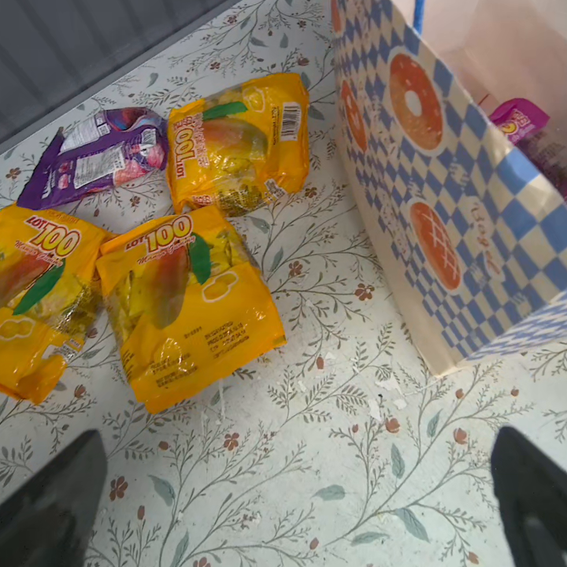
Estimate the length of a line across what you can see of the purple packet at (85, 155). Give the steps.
Physical size ≈ 16.2 cm
Opposite edges: (31, 175), (167, 127)
Apparent size = sqrt((167 - 31)^2 + (175 - 127)^2) = 144 px
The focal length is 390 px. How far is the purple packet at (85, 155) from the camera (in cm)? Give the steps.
Depth = focal length * physical size / apparent size = 390 * 16.2 / 144 = 43.9 cm
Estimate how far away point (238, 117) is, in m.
0.436
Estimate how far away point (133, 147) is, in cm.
43.8
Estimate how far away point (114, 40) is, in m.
0.578
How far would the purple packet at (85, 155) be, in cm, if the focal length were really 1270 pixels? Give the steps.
Depth = focal length * physical size / apparent size = 1270 * 16.2 / 144 = 142.9 cm
